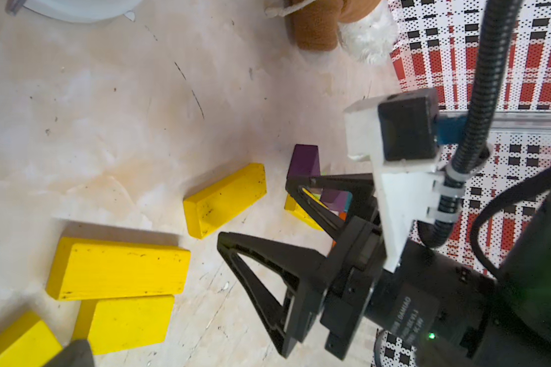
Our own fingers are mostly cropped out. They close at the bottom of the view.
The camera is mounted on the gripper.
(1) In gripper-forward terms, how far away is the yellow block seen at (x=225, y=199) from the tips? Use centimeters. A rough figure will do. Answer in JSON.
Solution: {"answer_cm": 17}
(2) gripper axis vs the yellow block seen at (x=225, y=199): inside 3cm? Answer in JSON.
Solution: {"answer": false}
